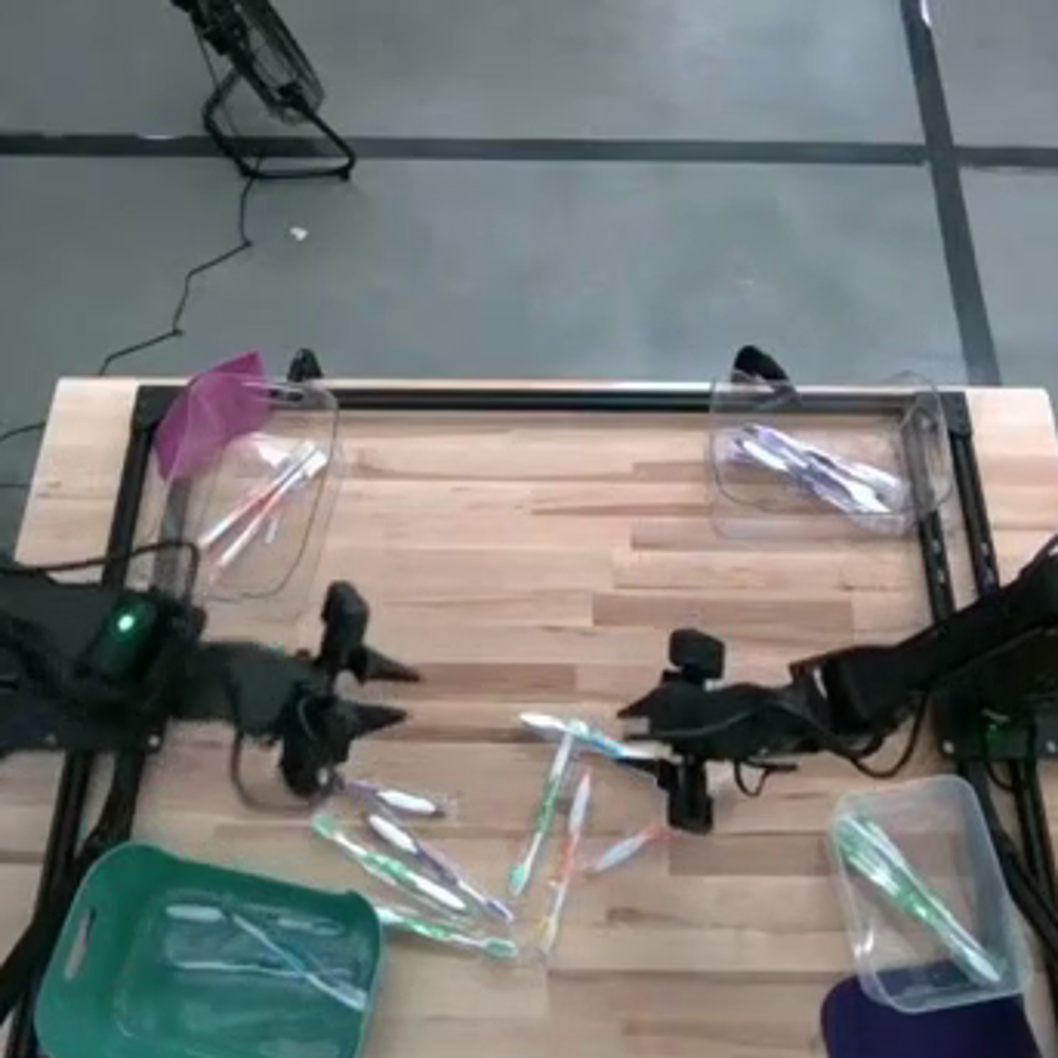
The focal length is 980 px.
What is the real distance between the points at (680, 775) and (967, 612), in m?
0.30
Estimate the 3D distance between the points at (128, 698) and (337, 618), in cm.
16.1
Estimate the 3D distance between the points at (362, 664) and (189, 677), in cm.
14.9
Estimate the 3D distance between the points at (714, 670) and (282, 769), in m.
0.41
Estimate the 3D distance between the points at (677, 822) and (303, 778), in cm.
32.5
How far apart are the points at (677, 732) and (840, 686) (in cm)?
14.1
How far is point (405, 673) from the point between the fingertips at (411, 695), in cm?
3.2
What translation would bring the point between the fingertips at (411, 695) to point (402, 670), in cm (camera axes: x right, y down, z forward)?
-0.5, -2.4, -2.3
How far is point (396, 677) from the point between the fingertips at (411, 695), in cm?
3.6
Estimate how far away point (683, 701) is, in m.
0.86
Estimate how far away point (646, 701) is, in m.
0.95
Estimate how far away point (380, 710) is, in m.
0.85
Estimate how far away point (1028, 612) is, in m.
0.70
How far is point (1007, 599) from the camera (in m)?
0.72
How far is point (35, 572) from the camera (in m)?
0.71
